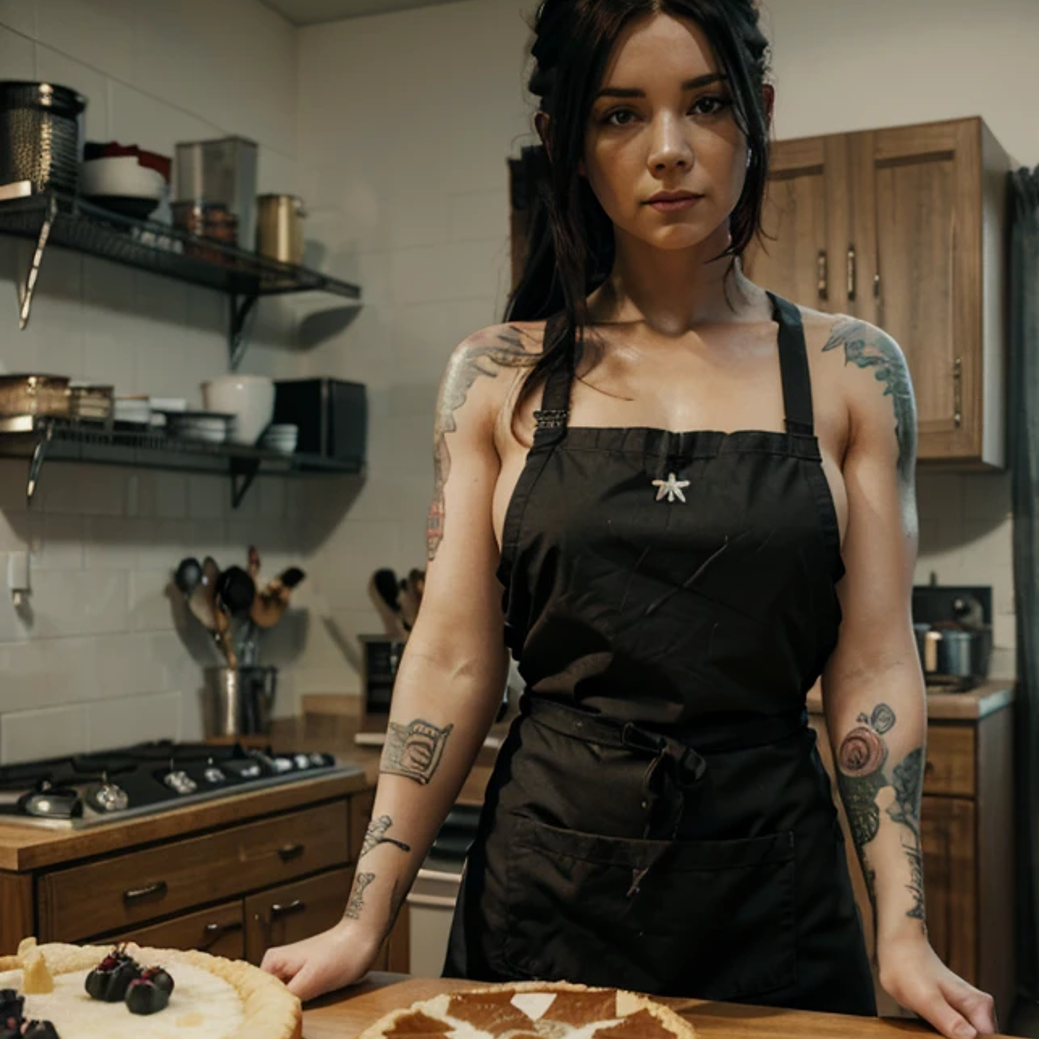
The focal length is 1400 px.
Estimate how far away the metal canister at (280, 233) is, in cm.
385.4
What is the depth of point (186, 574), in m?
3.656
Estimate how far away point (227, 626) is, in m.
3.713
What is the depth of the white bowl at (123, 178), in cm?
317.0
